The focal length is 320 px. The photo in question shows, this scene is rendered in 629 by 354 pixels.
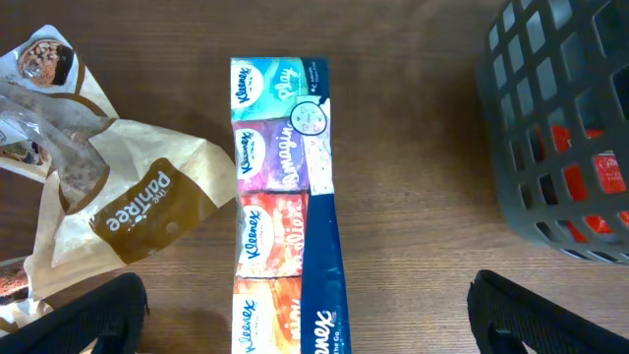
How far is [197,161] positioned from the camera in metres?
0.25

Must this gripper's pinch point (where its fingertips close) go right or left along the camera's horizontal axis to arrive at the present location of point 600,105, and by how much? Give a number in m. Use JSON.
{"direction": "right", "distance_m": 0.147}

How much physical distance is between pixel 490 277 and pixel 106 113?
0.28m

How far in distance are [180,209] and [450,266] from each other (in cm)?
21.9

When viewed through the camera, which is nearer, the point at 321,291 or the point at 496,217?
the point at 321,291

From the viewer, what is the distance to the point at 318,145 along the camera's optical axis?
0.22m

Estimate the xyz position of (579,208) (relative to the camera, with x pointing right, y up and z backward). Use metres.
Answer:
(0.154, -0.018, -0.184)

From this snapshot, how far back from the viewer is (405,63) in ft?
1.03

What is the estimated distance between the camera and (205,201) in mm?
234

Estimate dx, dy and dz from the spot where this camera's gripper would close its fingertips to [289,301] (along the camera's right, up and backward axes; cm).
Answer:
(-1.5, -4.2, -10.0)

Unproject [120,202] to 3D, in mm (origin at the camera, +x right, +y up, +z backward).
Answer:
(-132, -17, -215)

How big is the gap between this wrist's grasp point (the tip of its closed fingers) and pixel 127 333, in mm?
51

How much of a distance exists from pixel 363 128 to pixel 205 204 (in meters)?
0.15

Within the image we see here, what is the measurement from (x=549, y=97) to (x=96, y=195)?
29.6cm

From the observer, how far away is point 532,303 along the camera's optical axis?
73mm

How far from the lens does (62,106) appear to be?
23.7cm

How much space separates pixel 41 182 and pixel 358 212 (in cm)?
25.0

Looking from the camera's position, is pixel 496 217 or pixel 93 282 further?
pixel 496 217

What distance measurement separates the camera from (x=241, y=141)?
8.62 inches

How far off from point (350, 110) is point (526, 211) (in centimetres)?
16.4

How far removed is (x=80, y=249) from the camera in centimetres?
20.6

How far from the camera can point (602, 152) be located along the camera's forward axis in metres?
0.16

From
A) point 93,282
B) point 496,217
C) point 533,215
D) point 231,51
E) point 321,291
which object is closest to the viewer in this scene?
point 321,291

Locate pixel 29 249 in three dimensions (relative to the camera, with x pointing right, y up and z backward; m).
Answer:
(-0.227, -0.057, -0.251)

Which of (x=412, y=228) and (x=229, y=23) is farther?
(x=229, y=23)

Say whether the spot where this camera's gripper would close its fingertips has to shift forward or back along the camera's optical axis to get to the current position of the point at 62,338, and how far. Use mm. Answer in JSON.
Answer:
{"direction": "back", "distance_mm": 33}

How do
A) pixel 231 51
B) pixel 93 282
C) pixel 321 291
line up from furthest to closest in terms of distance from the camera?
1. pixel 231 51
2. pixel 93 282
3. pixel 321 291
